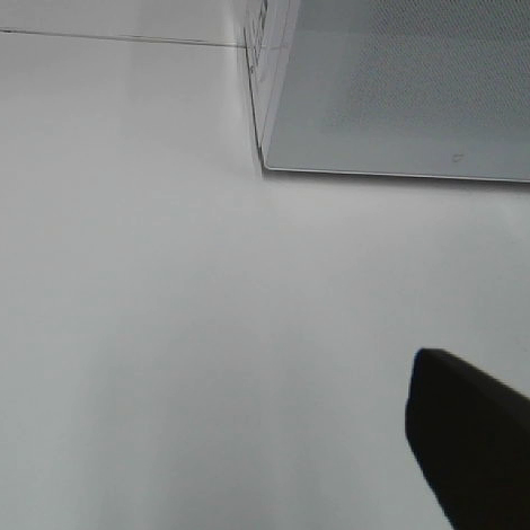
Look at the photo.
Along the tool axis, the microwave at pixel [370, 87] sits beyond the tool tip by 34cm.
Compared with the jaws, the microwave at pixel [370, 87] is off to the right.
